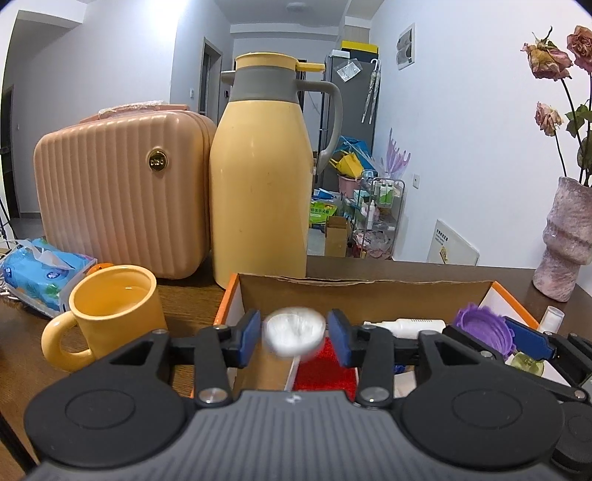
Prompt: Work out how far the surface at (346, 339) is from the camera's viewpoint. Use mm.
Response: roughly 103 mm

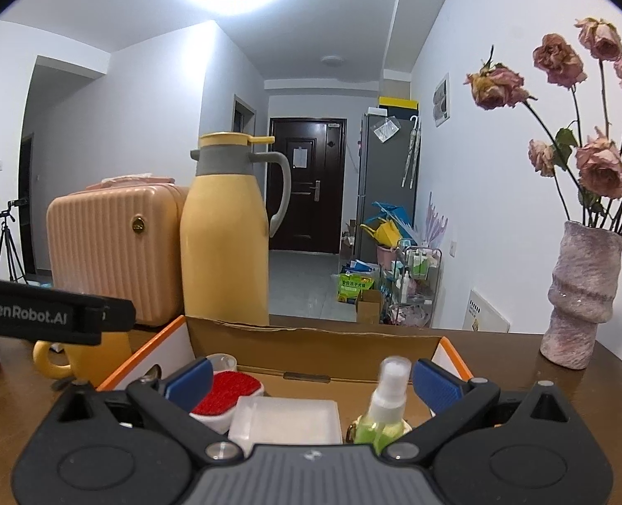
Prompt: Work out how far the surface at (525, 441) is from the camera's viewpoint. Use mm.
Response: roughly 46 mm

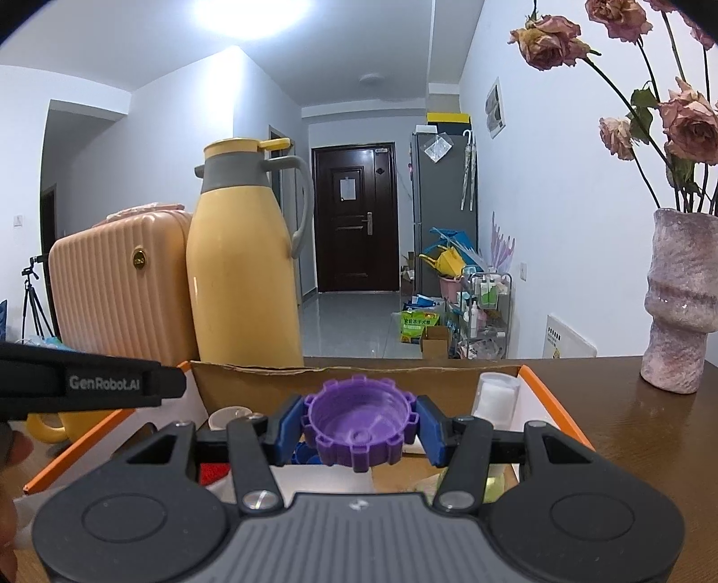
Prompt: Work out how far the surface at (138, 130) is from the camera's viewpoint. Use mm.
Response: roughly 2318 mm

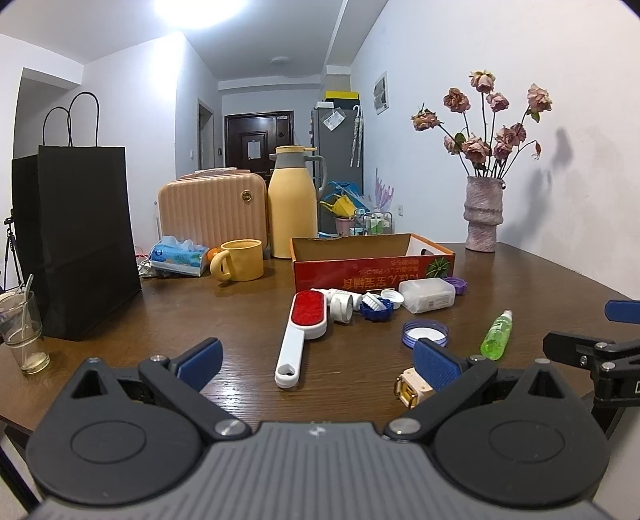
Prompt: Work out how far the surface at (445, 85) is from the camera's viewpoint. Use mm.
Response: roughly 1284 mm

